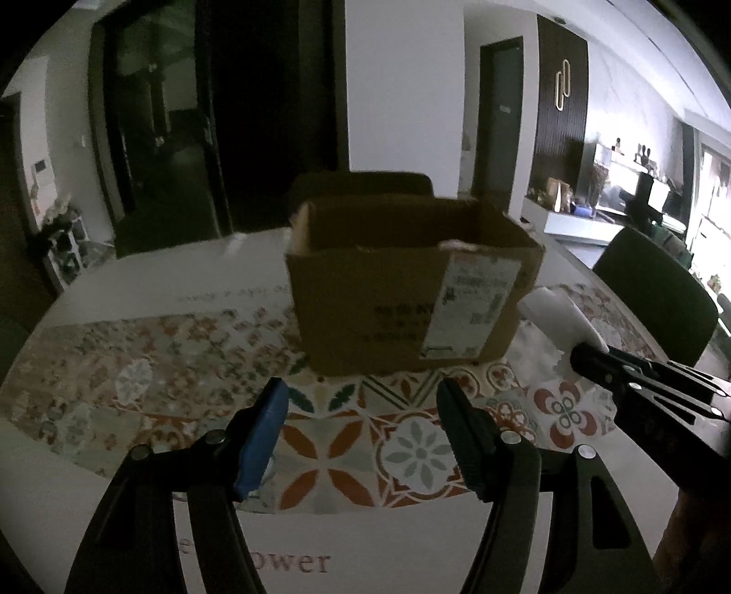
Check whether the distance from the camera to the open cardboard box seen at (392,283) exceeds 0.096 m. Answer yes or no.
Yes
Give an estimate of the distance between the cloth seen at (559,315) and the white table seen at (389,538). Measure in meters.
0.211 m
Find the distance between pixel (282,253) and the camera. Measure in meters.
0.533 m
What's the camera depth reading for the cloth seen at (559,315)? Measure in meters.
0.144 m
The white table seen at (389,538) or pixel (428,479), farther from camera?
Pixel (428,479)
